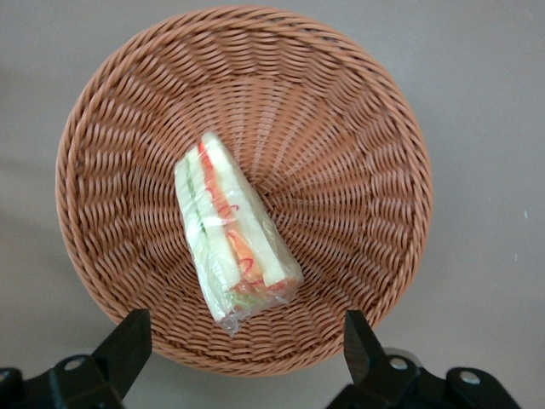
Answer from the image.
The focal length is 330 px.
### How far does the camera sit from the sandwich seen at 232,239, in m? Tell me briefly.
The camera sees the sandwich seen at 232,239 at a depth of 0.205 m.

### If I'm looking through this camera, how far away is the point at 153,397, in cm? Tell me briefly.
The camera sees the point at 153,397 at a depth of 36.6 cm.

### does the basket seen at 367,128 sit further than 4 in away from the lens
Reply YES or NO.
YES

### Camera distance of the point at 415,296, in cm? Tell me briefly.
The estimated depth of the point at 415,296 from the camera is 33.1 cm.

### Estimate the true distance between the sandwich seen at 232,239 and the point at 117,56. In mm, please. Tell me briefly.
Straight-line distance, the sandwich seen at 232,239 to the point at 117,56: 155 mm.

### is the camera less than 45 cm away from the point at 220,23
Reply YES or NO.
YES

